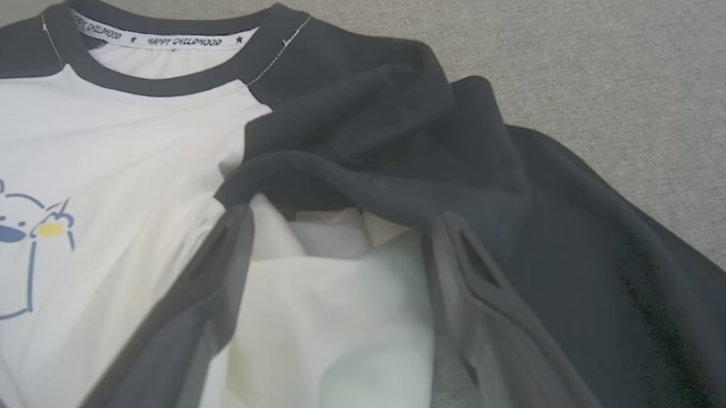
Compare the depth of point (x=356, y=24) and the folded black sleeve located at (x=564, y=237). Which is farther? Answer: point (x=356, y=24)
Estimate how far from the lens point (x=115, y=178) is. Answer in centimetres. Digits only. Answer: 18.4
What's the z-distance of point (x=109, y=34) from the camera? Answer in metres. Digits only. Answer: 0.265
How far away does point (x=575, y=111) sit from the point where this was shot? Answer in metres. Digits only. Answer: 0.224
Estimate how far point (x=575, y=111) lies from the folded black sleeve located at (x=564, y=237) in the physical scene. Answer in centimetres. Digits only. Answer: 7.2
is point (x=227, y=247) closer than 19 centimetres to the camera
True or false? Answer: True
